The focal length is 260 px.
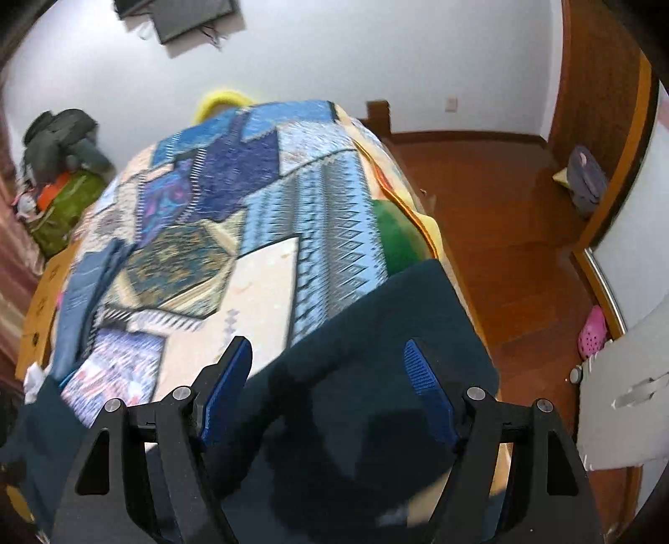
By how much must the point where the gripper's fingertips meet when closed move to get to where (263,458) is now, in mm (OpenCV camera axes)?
(-43, 85, 10)

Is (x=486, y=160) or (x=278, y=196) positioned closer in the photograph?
(x=278, y=196)

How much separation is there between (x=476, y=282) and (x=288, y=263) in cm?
75.6

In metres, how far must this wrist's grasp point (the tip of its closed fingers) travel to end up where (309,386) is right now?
0.049

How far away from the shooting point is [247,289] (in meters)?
0.266

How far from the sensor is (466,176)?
1.091 metres

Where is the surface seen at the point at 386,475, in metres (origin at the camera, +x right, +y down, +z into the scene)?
(0.038, 0.124, 0.124)

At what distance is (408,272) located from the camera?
0.211 m

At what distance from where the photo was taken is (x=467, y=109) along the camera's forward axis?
1160 millimetres

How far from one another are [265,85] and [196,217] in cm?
107.5

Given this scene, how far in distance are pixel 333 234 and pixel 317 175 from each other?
12.0 cm

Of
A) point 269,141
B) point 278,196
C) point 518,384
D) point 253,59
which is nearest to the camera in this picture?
point 278,196

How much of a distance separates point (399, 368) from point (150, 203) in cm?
61.9

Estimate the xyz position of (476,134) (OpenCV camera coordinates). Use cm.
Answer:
(96.5, -92.3, 127.8)

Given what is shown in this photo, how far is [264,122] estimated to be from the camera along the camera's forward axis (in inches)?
18.11

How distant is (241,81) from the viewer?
3.207 feet

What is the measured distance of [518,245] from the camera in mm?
826

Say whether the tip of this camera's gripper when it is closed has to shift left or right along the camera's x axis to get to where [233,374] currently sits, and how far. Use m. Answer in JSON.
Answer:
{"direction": "left", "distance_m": 0.037}

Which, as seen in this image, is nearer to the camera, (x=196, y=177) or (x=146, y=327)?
(x=146, y=327)

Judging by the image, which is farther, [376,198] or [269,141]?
[269,141]

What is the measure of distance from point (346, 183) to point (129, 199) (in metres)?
0.583

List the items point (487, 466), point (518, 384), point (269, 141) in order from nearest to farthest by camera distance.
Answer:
point (487, 466) → point (269, 141) → point (518, 384)

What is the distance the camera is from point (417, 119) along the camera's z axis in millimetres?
1242

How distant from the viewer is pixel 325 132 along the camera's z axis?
38.9 cm

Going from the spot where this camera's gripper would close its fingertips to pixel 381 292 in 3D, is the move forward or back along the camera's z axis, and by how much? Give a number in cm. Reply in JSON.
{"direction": "forward", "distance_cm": 6.7}

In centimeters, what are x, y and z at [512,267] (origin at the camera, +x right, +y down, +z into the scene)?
(69.1, -3.6, 78.3)

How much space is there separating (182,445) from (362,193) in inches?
11.43
